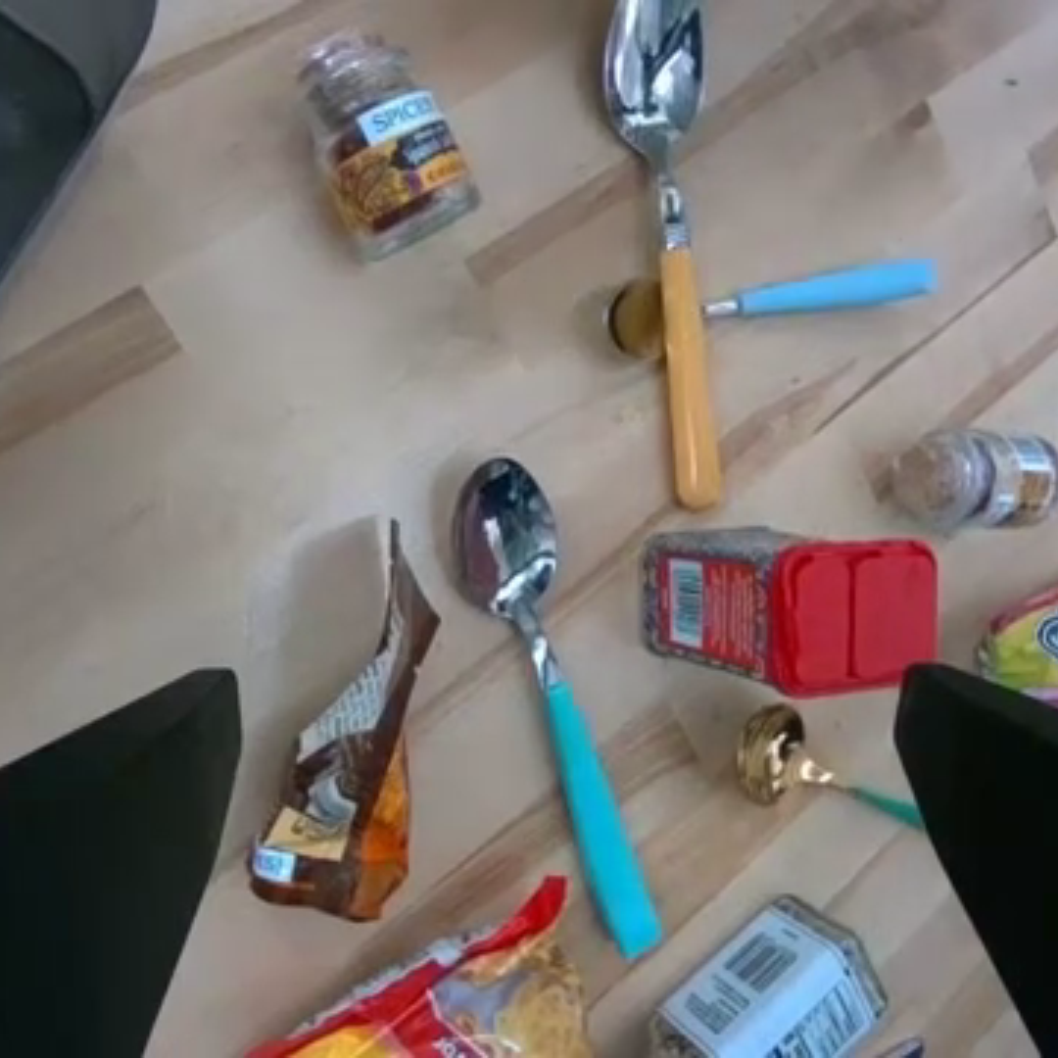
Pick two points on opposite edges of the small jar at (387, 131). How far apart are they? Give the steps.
Physical size ≈ 4.0 cm
Endpoints: (318, 166), (439, 106)
Size in the image = sqrt((439 - 318)^2 + (166 - 106)^2) = 135 px
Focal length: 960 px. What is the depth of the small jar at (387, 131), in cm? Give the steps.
Distance from the camera = focal length * physical size / size in the image = 960 * 4.0 / 135 = 28.4 cm
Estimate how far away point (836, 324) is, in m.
0.388
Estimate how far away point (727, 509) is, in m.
0.373
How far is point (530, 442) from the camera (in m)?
0.338
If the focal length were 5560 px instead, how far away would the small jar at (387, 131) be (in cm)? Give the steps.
Distance from the camera = focal length * physical size / size in the image = 5560 * 4.0 / 135 = 164.7 cm
